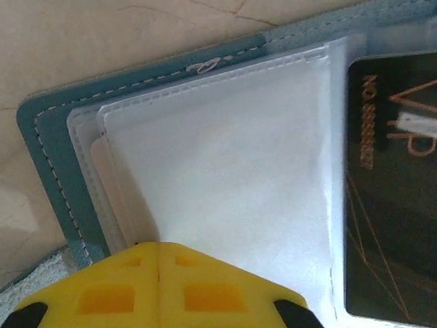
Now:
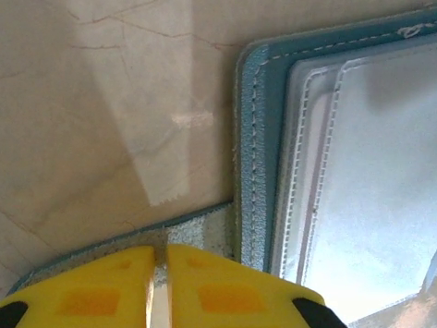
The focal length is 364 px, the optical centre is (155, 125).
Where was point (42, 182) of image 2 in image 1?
out of view
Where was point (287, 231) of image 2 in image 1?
hidden
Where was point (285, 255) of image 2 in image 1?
hidden
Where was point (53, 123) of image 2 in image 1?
out of view
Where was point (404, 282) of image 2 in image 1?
hidden
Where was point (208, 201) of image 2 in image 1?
[30, 249]
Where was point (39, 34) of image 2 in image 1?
out of view
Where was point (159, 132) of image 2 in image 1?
out of view
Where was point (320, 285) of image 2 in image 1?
out of view
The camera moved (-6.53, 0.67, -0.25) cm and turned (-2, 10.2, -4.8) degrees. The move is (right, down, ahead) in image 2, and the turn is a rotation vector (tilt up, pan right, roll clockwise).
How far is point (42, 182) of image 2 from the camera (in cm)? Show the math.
Same point in image 1: out of view, so can't triangulate
Depth by eye ≈ 7.4 cm
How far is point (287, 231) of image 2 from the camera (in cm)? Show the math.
Same point in image 1: hidden, so can't triangulate
Depth by eye ≈ 9.2 cm
